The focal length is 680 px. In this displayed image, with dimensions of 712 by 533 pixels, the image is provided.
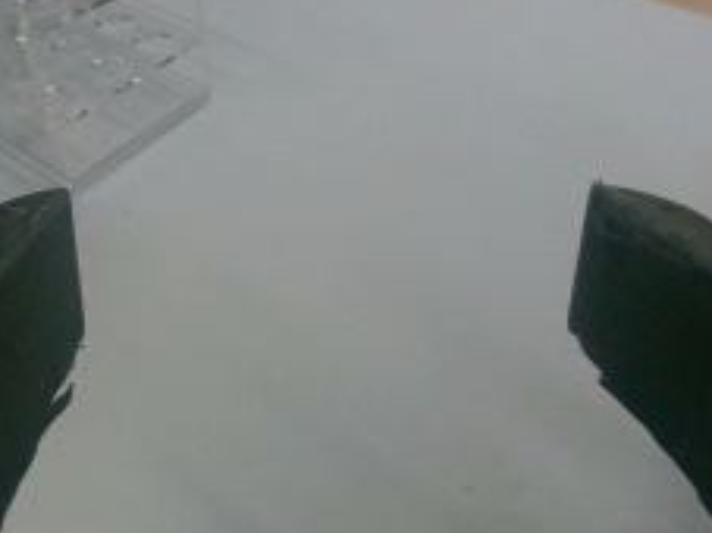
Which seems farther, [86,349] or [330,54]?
[330,54]

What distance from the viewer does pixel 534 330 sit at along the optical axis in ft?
0.768

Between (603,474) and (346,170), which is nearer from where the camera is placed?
(603,474)

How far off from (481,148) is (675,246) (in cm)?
21.5

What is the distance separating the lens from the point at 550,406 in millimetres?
217

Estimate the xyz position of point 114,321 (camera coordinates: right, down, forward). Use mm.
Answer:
(-81, 18, 223)

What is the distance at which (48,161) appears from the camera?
0.887 feet

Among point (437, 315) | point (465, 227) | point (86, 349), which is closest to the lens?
point (86, 349)

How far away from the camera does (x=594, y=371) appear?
0.740ft

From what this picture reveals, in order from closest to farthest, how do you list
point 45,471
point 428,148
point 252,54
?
point 45,471
point 428,148
point 252,54

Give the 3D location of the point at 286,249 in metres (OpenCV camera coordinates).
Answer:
(-0.026, -0.006, 0.249)

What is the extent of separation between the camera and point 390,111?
1.007ft

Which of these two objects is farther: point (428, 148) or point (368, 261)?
point (428, 148)

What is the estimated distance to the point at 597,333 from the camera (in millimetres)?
99

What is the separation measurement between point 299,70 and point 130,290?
0.147m

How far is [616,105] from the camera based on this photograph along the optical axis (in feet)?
1.046

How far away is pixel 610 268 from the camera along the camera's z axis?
95mm

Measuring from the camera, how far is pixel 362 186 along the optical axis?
0.900ft

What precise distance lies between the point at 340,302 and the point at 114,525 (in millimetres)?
99

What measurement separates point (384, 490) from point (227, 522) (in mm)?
44

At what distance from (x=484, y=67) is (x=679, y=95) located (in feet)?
0.287

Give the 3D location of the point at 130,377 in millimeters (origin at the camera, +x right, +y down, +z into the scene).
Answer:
(-71, 35, 210)

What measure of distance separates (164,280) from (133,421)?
0.054 meters
